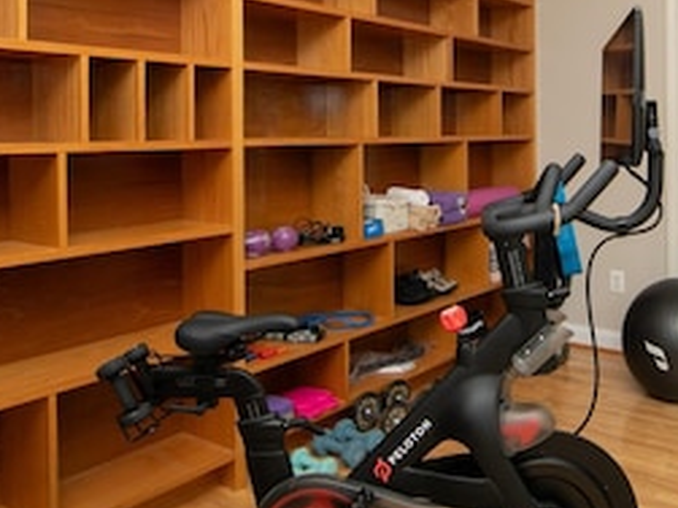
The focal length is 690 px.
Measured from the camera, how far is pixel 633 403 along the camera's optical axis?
9.71ft

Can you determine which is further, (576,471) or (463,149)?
(463,149)

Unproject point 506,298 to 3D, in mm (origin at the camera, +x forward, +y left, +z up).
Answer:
(1584, -396, -100)

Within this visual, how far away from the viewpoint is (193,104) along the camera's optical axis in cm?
228

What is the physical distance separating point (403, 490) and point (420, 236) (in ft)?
5.52

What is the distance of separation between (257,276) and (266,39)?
3.08 feet

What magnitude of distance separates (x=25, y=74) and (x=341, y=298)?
1519mm

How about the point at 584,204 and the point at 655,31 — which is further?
the point at 655,31

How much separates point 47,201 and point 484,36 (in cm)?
236

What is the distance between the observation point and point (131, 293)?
8.45 ft

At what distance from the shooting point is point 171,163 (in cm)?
258

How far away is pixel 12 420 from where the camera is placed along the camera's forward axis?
228 cm

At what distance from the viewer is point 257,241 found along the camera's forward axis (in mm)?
2551

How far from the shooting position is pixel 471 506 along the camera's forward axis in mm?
1687

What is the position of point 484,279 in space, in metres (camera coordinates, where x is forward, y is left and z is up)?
(3.50, -0.76, -0.12)

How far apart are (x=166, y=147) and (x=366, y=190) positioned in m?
1.19

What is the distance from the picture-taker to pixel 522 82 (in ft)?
12.1

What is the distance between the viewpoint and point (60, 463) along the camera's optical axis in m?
2.54

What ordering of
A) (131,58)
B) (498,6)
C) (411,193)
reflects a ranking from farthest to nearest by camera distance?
(498,6) > (411,193) > (131,58)

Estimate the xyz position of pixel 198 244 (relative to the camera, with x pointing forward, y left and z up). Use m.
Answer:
(2.55, 0.44, 0.06)

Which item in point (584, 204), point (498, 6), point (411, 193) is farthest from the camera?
point (498, 6)

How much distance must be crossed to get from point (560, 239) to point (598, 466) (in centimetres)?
54

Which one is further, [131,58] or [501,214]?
[131,58]
